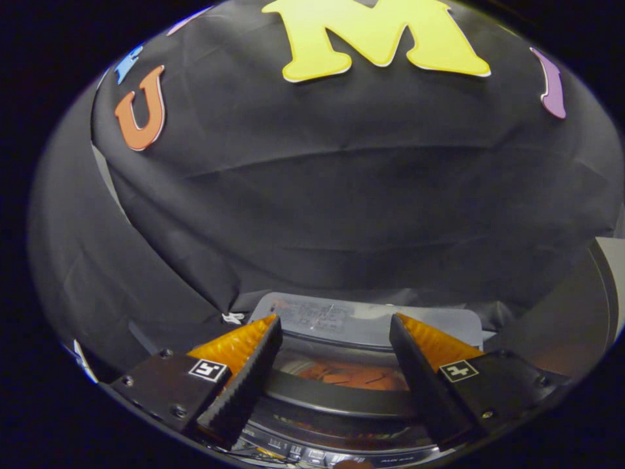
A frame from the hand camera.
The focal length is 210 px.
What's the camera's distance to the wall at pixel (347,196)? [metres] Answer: 0.337
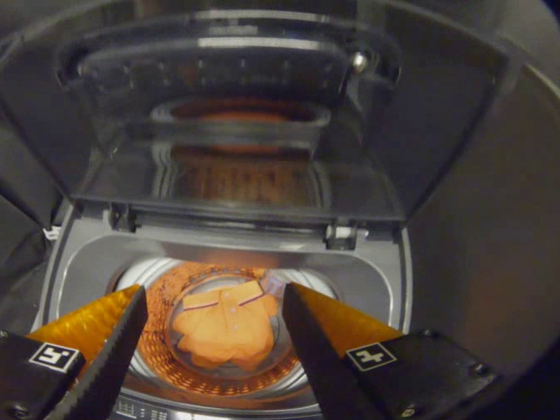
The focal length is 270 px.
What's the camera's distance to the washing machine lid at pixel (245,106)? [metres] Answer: 0.137
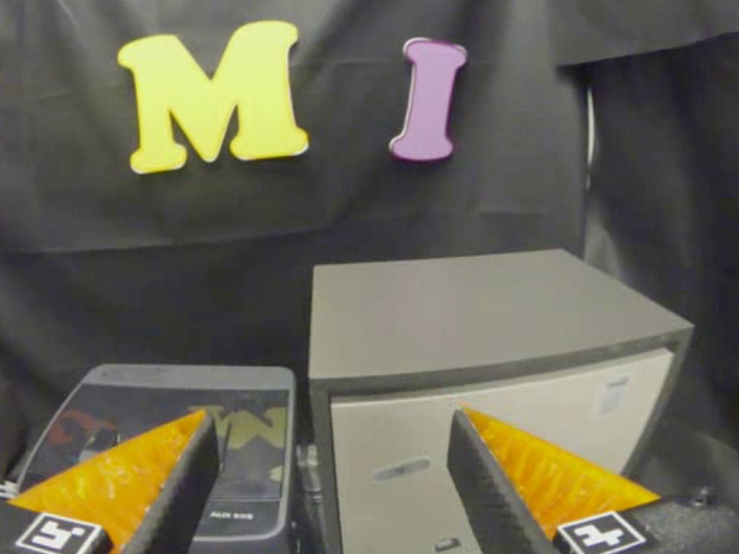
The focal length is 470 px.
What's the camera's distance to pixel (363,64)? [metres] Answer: 0.406
